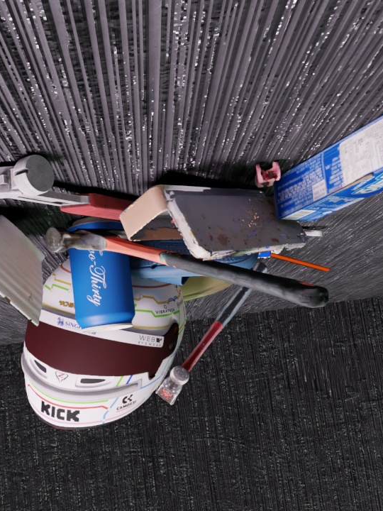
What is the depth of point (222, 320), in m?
1.115
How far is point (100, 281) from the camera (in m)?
0.831
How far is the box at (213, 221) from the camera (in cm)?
76.3
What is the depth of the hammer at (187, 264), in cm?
71.7
